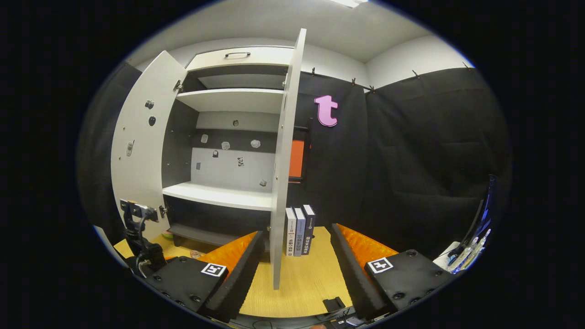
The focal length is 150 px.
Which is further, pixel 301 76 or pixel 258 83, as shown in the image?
pixel 301 76

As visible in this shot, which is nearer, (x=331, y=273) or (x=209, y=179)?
(x=331, y=273)

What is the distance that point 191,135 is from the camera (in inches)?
24.82

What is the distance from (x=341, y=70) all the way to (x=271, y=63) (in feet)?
5.196

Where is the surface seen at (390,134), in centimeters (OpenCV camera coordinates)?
(72.8, -28.8, 88.0)

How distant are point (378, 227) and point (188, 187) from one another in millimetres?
1225

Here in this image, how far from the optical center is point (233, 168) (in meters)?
0.715

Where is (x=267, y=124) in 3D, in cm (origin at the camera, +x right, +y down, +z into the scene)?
(-13.7, -26.6, 73.2)

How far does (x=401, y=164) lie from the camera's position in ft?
2.615

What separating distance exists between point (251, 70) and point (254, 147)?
0.450m

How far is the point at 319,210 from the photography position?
985mm

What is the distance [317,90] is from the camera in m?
0.981

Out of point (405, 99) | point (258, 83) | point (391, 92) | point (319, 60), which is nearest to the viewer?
point (258, 83)

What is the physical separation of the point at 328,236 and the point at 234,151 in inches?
32.19

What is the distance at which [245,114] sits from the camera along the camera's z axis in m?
0.710

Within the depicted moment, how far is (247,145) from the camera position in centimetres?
72.2

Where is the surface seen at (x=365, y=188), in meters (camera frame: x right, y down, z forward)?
(0.567, 0.183, 1.032)

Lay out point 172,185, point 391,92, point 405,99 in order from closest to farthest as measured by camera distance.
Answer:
point 172,185 < point 405,99 < point 391,92

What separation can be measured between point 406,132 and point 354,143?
42.2cm

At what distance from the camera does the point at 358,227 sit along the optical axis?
1.009 meters

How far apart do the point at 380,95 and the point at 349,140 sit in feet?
1.955

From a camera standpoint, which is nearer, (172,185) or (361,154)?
(172,185)

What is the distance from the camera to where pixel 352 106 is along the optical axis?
101.1 cm
